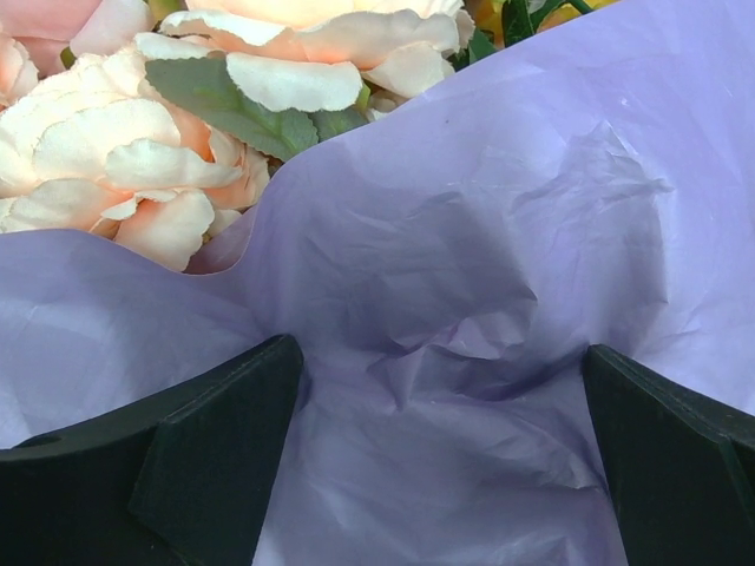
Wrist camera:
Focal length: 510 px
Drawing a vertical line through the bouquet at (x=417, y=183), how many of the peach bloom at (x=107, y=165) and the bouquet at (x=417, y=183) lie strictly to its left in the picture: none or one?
One

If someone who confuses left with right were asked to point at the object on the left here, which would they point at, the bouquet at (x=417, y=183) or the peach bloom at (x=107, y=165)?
The bouquet

